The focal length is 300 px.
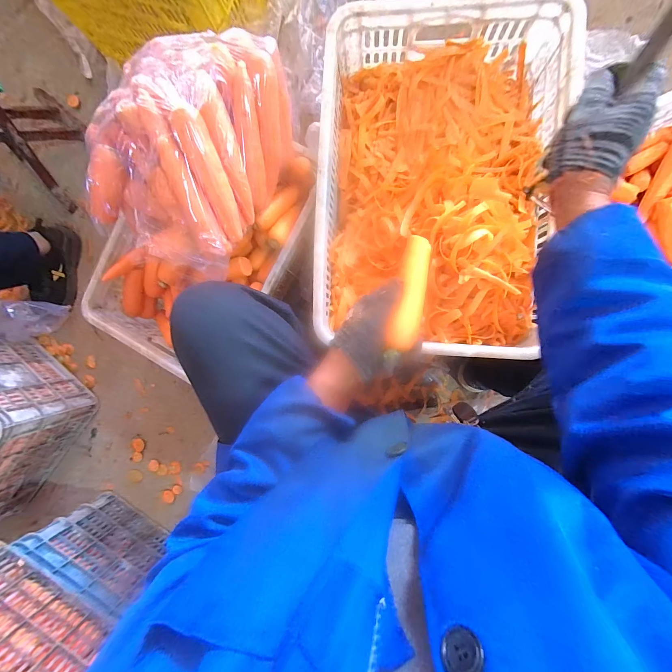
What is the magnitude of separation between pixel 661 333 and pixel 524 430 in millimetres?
194

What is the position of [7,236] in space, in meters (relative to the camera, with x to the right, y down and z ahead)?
(-0.879, -0.265, 0.812)

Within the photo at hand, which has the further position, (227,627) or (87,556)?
(87,556)

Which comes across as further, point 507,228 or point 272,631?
point 507,228

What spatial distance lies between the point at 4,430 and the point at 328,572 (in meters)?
0.938

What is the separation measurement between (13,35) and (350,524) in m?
1.766

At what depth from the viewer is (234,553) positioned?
0.730ft

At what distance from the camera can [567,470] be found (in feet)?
0.925

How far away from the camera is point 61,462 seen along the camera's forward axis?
948 millimetres

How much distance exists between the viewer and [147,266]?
26.35 inches

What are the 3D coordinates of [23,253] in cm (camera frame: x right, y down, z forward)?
(-87.7, -23.3, 85.2)

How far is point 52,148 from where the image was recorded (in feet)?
3.092

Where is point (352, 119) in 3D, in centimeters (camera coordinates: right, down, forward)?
(3.6, -46.0, 64.5)

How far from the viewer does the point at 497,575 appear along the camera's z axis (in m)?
0.170

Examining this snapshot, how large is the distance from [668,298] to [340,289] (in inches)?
18.96

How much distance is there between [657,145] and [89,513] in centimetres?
166.9

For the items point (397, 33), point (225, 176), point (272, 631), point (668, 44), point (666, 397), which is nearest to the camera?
point (272, 631)

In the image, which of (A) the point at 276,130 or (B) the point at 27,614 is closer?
(A) the point at 276,130

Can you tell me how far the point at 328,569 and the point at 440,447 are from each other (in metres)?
0.151

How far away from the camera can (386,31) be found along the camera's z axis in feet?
1.890

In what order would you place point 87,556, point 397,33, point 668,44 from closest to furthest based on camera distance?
point 668,44
point 397,33
point 87,556

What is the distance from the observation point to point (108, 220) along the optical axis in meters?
0.557

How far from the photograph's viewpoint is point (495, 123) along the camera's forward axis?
597 millimetres
